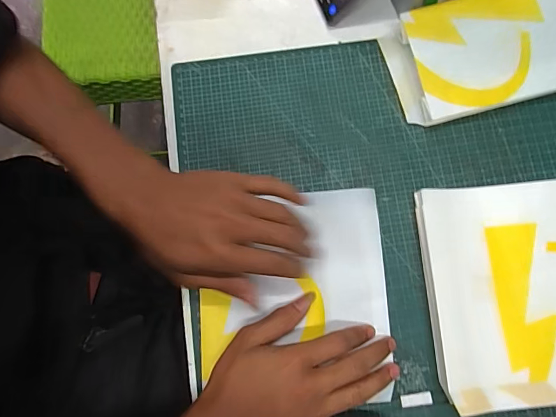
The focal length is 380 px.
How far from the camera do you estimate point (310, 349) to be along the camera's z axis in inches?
12.04

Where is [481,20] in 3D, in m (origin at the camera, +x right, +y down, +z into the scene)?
(0.201, -0.185, 0.362)

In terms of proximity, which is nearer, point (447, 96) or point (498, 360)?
point (498, 360)

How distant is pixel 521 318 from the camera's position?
0.325 meters

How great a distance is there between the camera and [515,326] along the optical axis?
325 mm

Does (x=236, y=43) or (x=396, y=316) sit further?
(x=236, y=43)

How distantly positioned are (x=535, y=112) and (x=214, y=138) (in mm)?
330

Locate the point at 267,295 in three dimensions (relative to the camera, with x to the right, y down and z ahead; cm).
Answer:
(-0.9, 8.1, 35.4)

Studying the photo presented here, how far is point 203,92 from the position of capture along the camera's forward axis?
39.9cm

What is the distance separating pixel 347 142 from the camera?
14.88 inches

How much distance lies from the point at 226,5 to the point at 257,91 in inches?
4.37

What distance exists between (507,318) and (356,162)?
0.198 meters

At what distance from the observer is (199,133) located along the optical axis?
0.391 m

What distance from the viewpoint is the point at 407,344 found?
335 millimetres

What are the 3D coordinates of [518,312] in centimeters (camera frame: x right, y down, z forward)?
(21.5, 9.2, 32.7)

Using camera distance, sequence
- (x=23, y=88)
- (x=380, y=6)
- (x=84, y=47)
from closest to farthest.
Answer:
(x=23, y=88) < (x=380, y=6) < (x=84, y=47)

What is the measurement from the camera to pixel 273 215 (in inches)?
11.65

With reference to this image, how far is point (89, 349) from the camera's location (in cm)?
44.2

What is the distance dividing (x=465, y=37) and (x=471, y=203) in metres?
0.163

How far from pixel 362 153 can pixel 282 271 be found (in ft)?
0.507

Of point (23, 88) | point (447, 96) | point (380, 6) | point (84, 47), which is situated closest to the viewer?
point (23, 88)

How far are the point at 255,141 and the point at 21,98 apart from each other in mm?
196

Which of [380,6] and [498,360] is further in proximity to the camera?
[380,6]
